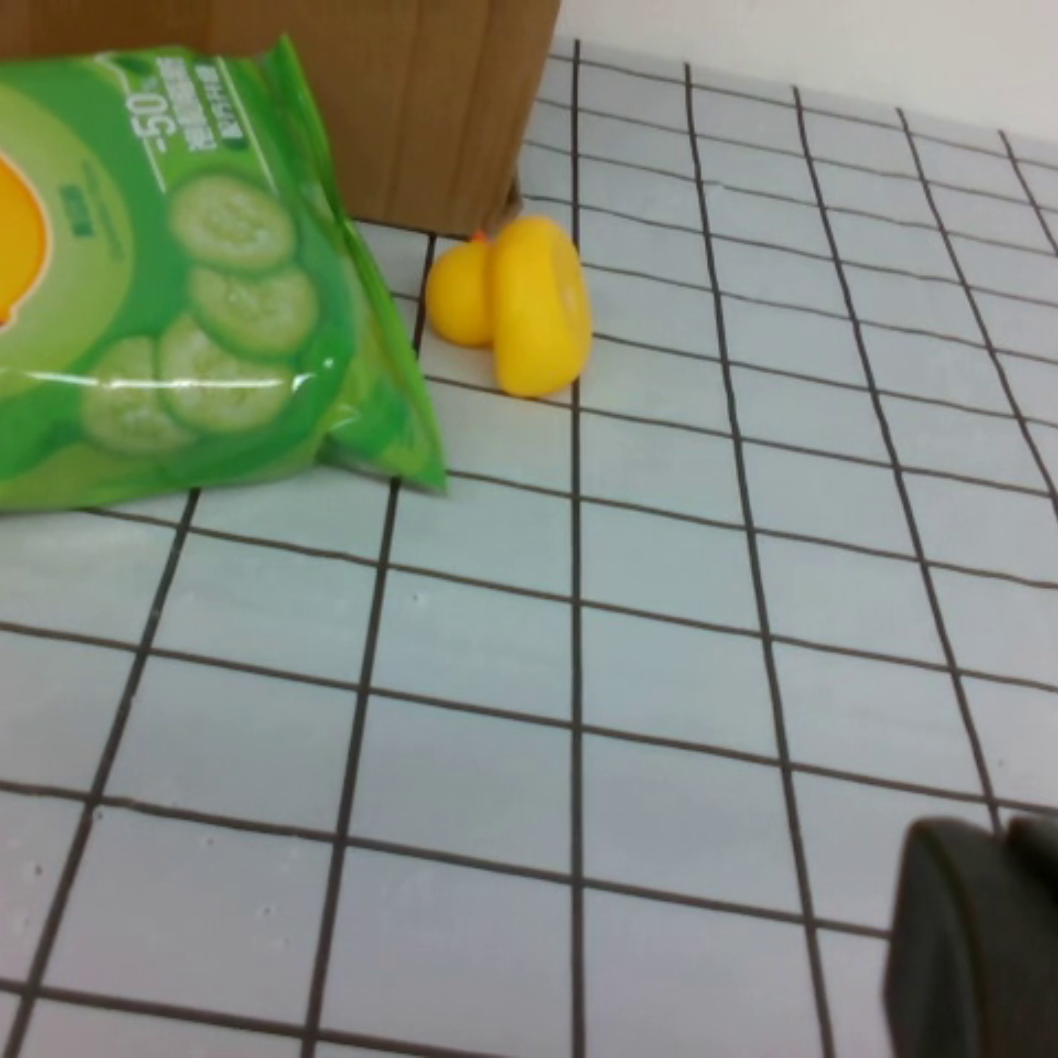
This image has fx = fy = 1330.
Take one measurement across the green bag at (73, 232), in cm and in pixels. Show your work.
Real size ≈ 11.0 cm
Edges: (54, 61), (103, 504)
Apparent size = √((103 − 54)² + (504 − 61)²) = 446 px
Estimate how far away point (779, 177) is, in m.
0.521
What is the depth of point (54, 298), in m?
0.287
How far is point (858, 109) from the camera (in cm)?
58.5
